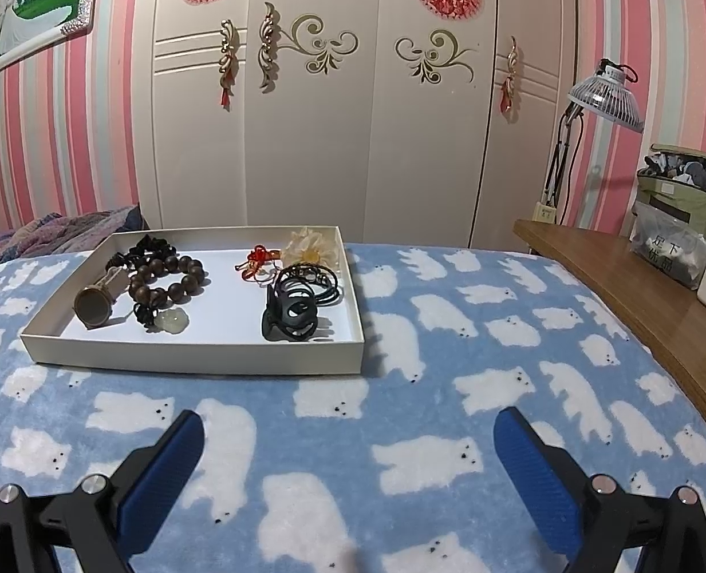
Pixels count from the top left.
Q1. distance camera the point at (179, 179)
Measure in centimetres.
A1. Around 102.8 centimetres.

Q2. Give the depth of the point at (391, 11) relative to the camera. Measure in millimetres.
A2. 855 millimetres, roughly.

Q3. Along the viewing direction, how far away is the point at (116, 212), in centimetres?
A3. It's about 130.0 centimetres away.

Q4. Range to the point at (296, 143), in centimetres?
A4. 103.8 centimetres.

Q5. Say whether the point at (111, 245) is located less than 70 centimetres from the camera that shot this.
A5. yep

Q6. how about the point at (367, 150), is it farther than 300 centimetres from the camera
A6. nope

